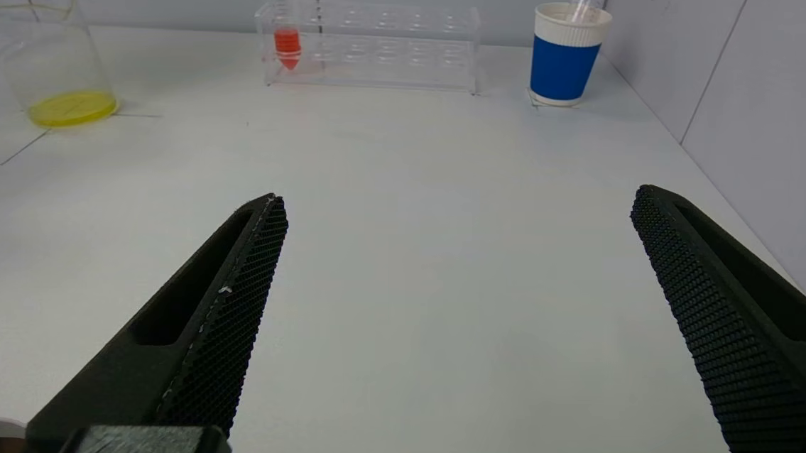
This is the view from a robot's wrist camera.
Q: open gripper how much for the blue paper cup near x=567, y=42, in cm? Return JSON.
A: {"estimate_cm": 6.3}
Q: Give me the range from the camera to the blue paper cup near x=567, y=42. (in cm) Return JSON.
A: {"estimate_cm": 45.4}
